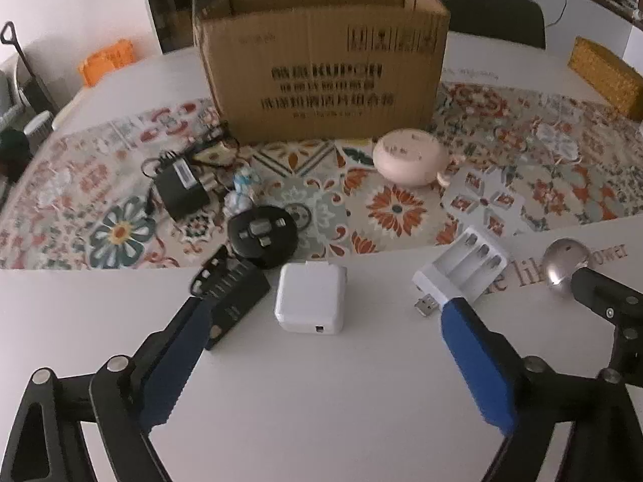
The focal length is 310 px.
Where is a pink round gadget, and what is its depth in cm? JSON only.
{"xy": [408, 156], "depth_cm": 26.5}
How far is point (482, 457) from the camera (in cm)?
13.9
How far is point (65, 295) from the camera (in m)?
0.22
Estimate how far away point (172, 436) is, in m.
0.15
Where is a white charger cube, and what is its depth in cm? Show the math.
Location: (310, 293)
Edges: (307, 332), (312, 262)
Span in the image = √((312 - 307)² + (332 - 262)²) = 70 px
Actual span ≈ 4.8 cm
Depth = focal length · actual span / span in the image = 310 · 4.8 / 70 = 21.3 cm
